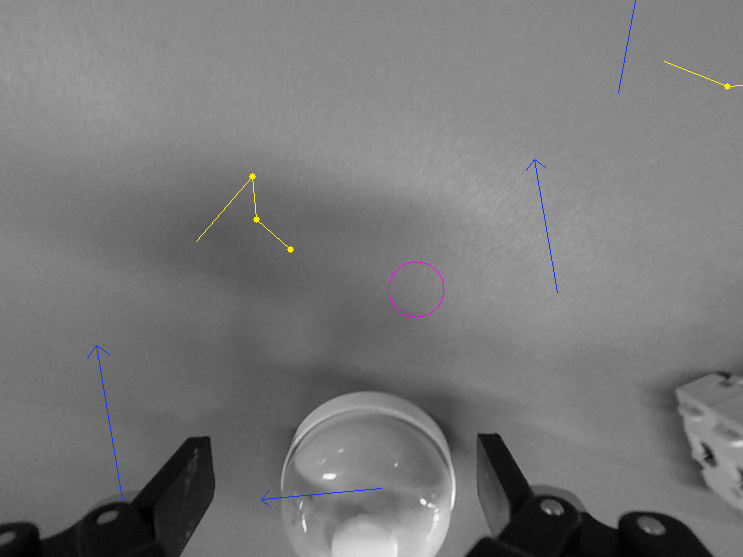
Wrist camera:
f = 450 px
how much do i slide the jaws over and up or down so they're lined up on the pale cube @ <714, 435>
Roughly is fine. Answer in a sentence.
You point straight at the pale cube @ <714, 435> after moving 12 cm to the right and 1 cm up.
